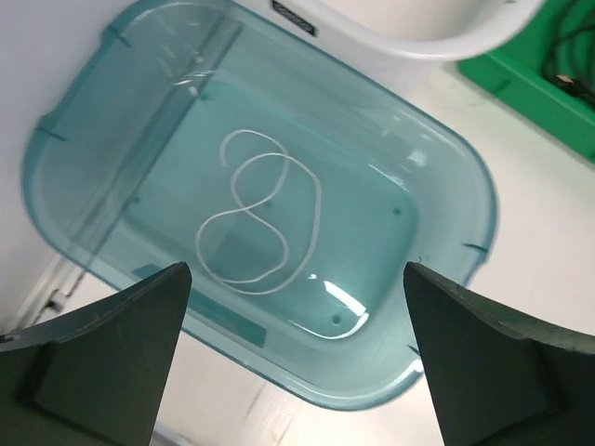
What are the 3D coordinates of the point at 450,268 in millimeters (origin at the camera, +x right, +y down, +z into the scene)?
(129, 34, 311)

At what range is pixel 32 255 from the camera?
1.201ft

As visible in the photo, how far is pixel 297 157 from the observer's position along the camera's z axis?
38.1cm

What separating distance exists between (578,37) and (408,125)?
0.27m

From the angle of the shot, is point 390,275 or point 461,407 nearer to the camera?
point 461,407

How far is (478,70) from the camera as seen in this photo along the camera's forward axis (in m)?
0.37

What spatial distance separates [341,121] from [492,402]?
33.5 cm

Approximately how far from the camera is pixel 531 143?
0.40 metres

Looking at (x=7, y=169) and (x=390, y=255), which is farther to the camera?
(x=390, y=255)

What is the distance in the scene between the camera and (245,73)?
0.39m

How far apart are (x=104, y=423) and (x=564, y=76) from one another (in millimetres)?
502

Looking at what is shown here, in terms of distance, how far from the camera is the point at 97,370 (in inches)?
3.26

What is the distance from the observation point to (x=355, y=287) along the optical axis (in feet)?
1.22

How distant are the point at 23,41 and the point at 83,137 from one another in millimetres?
82

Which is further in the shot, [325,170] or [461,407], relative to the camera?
[325,170]

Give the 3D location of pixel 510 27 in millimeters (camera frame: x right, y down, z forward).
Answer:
(143, -136, 244)

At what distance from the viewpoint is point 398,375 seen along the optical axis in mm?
285
